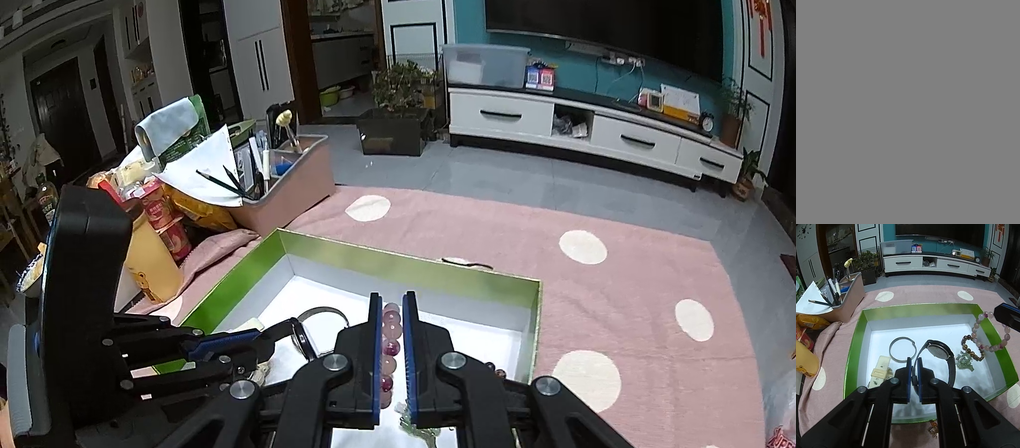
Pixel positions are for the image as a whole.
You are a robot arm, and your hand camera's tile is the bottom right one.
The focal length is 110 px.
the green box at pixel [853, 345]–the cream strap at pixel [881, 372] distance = 67 millimetres.
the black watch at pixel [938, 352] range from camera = 128 millimetres.
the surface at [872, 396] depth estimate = 67 millimetres.
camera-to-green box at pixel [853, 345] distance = 161 millimetres.
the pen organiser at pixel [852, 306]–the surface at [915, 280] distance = 1365 millimetres.
